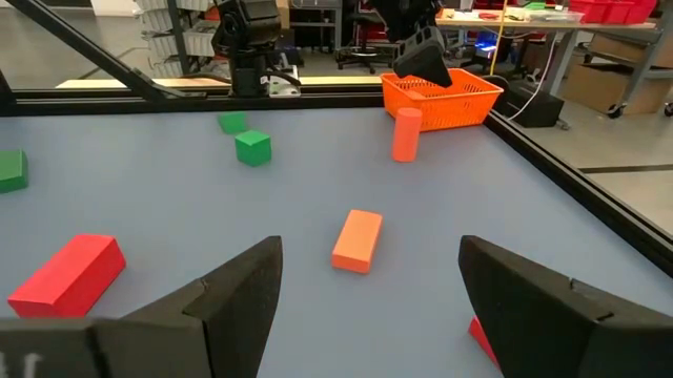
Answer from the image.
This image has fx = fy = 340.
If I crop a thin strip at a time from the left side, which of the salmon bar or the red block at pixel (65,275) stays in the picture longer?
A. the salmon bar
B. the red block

A

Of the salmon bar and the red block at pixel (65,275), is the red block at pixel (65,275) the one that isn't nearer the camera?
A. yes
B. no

B

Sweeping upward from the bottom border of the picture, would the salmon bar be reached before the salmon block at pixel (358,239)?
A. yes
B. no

B

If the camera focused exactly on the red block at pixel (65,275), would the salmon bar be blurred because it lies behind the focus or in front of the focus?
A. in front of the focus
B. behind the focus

B

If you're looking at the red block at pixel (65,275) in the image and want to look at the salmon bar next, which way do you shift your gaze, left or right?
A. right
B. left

A

